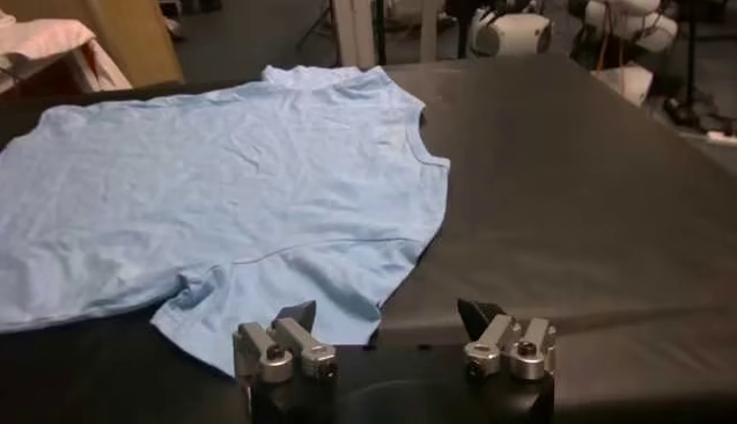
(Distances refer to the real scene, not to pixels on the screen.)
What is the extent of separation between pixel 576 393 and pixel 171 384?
10.11 inches

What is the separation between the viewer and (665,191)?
1.174 feet

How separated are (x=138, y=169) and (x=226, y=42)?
3.465m

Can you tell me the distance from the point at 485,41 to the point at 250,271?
2767 millimetres

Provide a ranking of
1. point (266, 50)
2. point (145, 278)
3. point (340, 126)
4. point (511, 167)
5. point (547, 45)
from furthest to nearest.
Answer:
point (266, 50)
point (547, 45)
point (340, 126)
point (511, 167)
point (145, 278)

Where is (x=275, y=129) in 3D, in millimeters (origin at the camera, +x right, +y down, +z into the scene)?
(-119, -106, 493)

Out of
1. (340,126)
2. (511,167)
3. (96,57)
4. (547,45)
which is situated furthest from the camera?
(547,45)

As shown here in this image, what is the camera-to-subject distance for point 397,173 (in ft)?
1.324

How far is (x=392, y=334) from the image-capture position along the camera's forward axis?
0.265 meters

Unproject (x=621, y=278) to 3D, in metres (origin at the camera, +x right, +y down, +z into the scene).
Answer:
(0.194, 0.051, 0.288)

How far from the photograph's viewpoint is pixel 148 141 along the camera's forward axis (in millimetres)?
490

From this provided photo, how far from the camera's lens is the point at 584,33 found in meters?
1.848

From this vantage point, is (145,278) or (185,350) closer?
(185,350)

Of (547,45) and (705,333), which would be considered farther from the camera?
(547,45)

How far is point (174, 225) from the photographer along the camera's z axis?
0.360m

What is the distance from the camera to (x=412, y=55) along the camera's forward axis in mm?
2879

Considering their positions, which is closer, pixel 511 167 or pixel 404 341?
pixel 404 341

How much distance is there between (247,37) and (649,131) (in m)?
3.665

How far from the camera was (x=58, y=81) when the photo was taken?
3.839 ft

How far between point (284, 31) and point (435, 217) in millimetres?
3712

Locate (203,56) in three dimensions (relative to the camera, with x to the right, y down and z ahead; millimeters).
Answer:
(-1383, -1298, 3190)

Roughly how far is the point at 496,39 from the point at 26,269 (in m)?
2.774

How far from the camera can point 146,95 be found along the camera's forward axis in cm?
59.6
